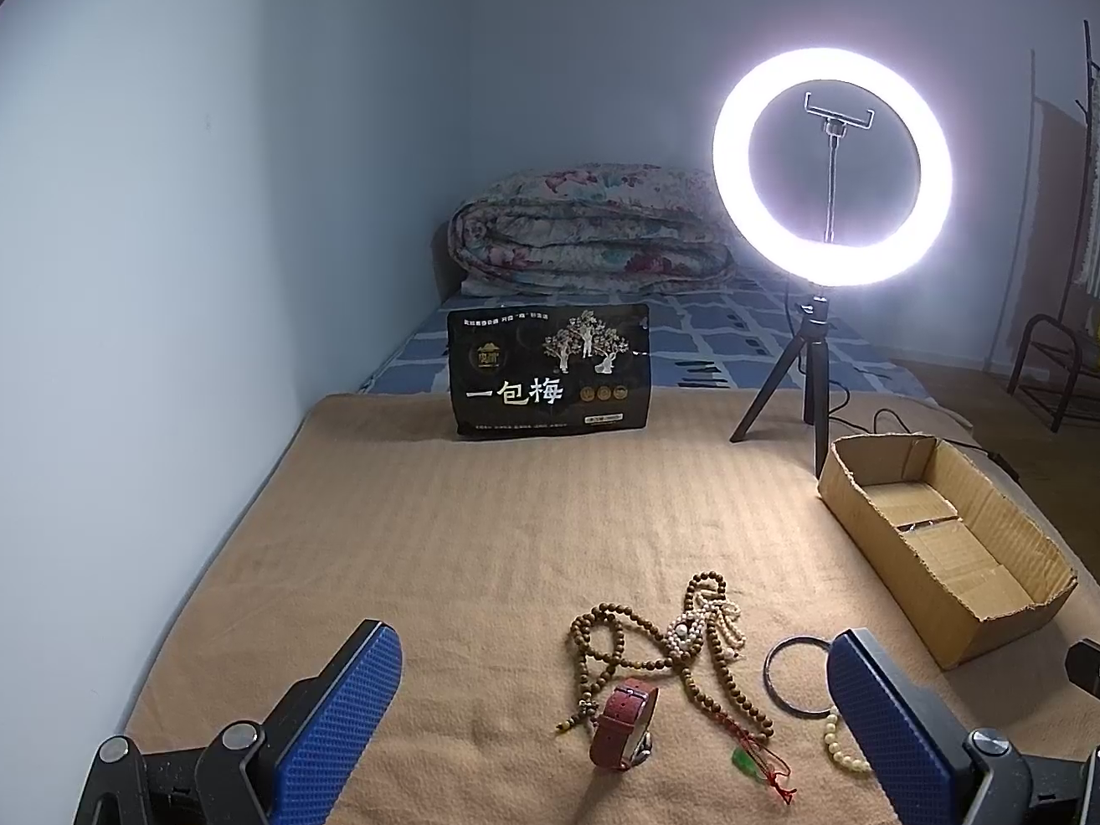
depth to the black printed packet at (553,370) (centimetres) = 59
longest side of the black printed packet at (553,370) (centimetres) = 23
farther target (the tripod, the blanket at (590,227)) = blanket
width of the black printed packet at (553,370) in scene (centimetres) = 15
